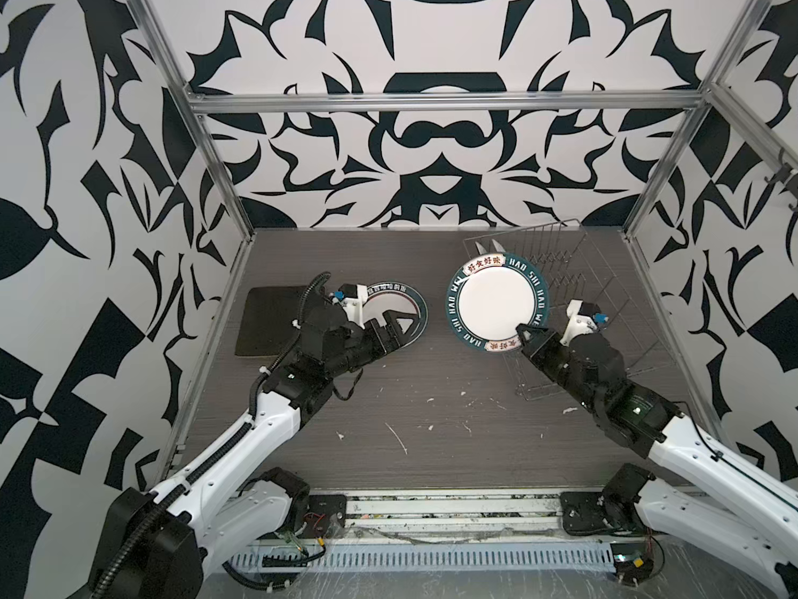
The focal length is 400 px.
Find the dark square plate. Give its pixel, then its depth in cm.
(257, 302), 104.9 cm
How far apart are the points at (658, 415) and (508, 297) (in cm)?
33.4
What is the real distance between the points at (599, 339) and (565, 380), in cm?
10.0
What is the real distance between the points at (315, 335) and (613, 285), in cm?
73.8
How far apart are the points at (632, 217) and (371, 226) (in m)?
0.81
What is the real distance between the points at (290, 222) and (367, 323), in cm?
69.4
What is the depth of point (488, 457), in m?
0.83
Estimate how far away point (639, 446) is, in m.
0.55
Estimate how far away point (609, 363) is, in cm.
54.2
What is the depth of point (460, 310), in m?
0.82
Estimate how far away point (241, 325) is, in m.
1.00
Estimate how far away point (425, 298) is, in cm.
105.5
